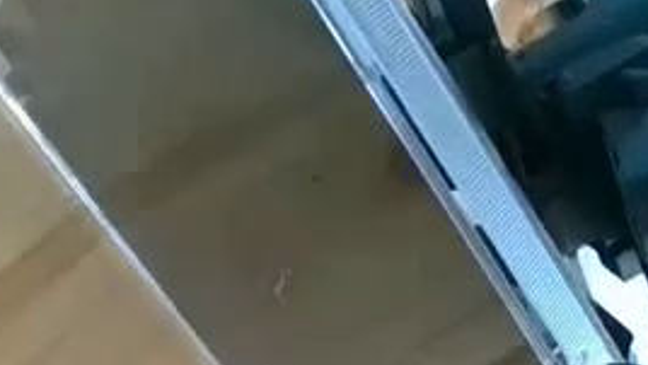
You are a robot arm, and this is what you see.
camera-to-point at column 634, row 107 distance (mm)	176
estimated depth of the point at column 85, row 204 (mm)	197
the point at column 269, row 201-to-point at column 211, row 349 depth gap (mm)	53
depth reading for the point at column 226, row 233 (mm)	166
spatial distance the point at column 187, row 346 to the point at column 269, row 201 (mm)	69
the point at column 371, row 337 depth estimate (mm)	154
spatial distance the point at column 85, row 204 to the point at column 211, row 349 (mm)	48
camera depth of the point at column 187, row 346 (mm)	202
